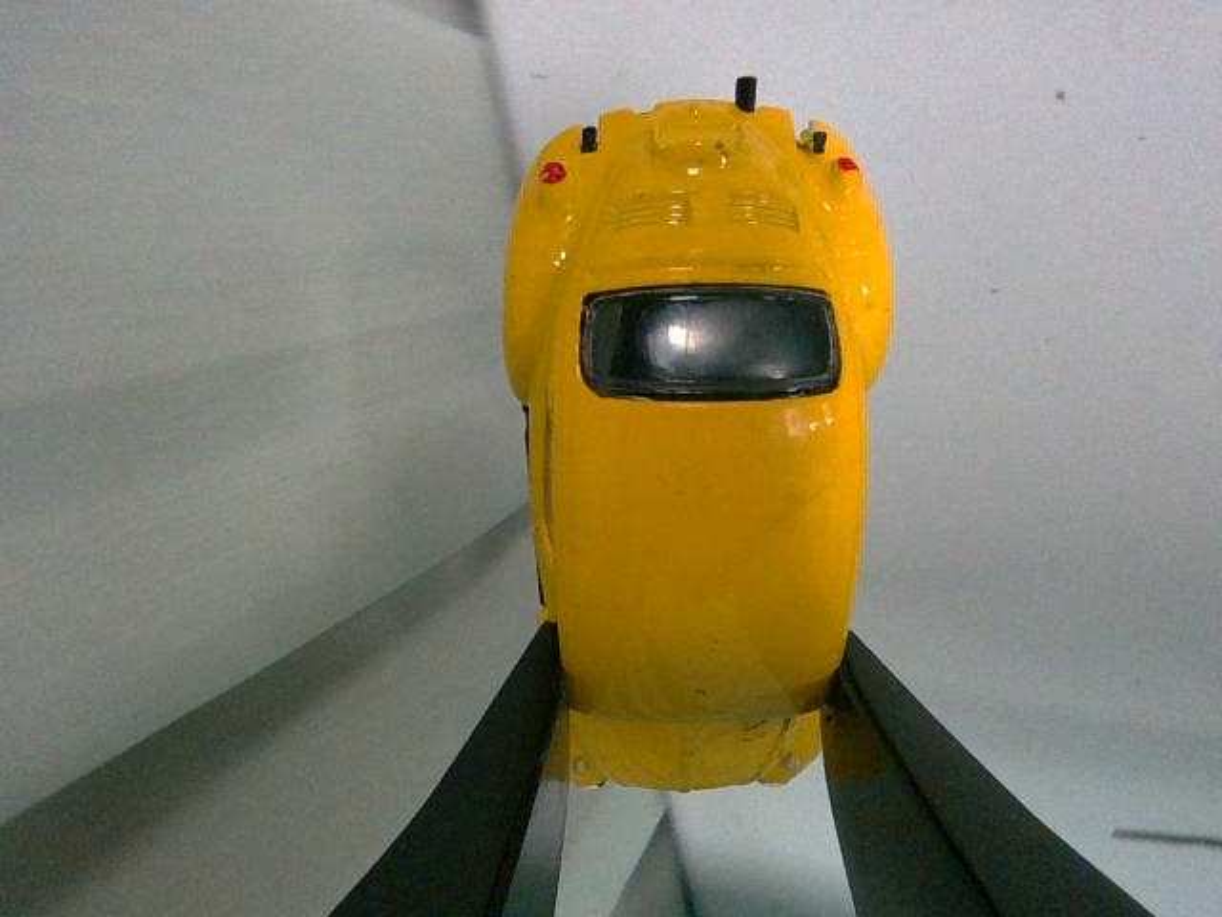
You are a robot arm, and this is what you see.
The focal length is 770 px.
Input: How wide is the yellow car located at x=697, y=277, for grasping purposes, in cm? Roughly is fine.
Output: 4 centimetres
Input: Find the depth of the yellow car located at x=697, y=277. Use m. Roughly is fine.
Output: 0.08 metres
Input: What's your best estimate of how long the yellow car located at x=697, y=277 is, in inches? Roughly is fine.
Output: 3 inches
